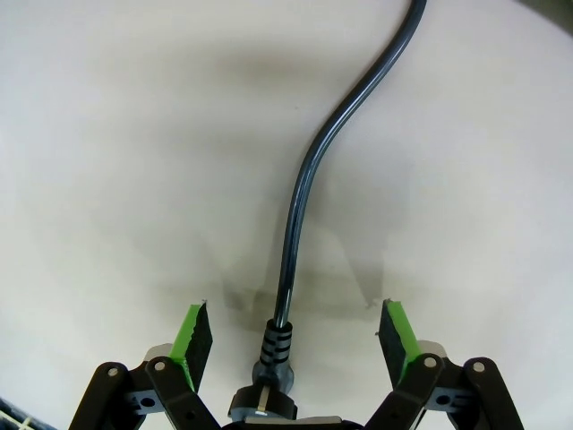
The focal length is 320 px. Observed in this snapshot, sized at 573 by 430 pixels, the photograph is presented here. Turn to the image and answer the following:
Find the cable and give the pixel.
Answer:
(300, 198)

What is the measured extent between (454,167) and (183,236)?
0.426 ft

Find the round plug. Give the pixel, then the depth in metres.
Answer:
(270, 381), 0.150 metres

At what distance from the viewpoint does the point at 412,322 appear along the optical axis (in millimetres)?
161

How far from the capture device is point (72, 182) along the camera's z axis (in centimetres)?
14.1

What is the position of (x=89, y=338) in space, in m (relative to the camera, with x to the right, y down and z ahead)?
(-0.128, 0.076, 0.175)

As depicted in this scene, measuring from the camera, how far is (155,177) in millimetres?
139

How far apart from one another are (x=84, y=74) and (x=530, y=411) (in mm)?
410

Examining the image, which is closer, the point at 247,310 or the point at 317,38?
the point at 317,38

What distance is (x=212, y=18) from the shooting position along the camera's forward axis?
0.378ft

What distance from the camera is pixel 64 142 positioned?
134mm

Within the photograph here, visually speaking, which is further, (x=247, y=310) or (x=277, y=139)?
(x=247, y=310)

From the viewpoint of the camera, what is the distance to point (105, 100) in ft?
0.418

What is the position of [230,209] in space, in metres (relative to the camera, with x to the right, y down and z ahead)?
(-0.025, -0.006, 0.143)

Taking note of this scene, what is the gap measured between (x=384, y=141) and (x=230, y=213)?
7.4cm

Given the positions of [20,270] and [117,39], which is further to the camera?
[20,270]

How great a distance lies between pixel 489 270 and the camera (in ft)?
0.492

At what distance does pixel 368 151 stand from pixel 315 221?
0.126ft

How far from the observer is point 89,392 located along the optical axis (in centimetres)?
7.4
